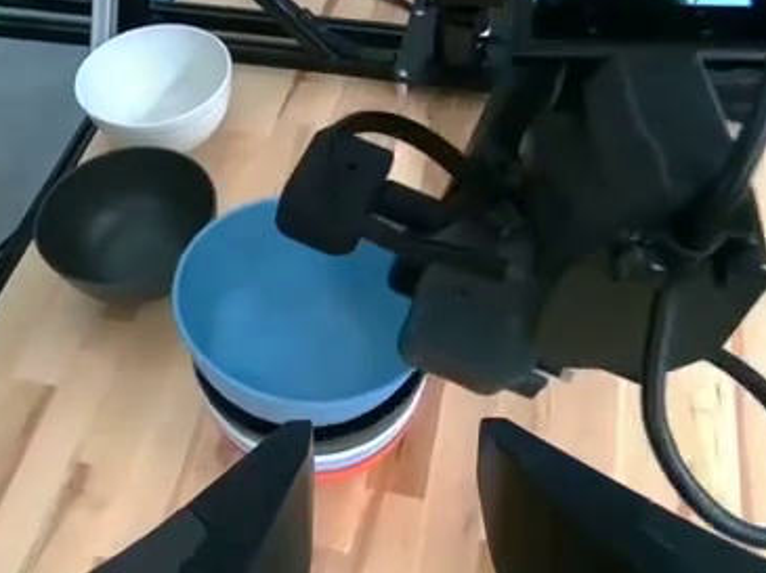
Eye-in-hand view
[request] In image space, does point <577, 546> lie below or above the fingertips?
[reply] below
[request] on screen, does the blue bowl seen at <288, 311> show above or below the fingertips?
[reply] above
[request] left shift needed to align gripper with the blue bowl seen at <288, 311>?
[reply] yes
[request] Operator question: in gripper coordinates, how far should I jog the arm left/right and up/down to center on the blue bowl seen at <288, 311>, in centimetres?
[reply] 4.3 to the left, 7.9 down
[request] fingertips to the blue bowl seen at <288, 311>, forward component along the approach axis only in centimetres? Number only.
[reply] 29.7
